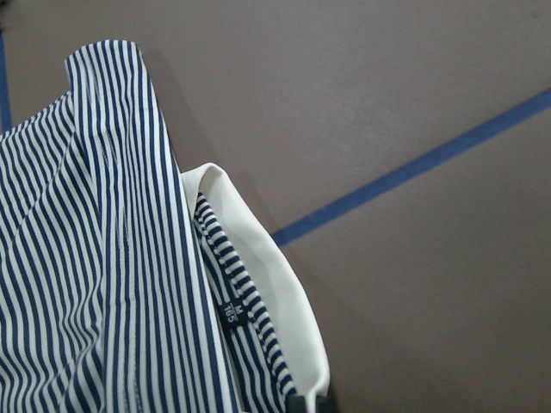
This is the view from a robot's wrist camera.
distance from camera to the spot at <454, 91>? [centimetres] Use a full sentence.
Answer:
In camera coordinates, the spot at <454, 91> has a depth of 23.5 cm.
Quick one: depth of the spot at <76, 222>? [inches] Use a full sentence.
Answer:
The spot at <76, 222> lies at roughly 9.9 in from the camera.
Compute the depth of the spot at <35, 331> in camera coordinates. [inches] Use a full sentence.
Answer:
The z-distance from the camera to the spot at <35, 331> is 9.1 in.
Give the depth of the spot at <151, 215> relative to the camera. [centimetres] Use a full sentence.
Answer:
Looking through the camera, the spot at <151, 215> is about 21.5 cm away.
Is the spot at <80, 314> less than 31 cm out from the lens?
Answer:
Yes.
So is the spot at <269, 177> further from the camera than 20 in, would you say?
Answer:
No.
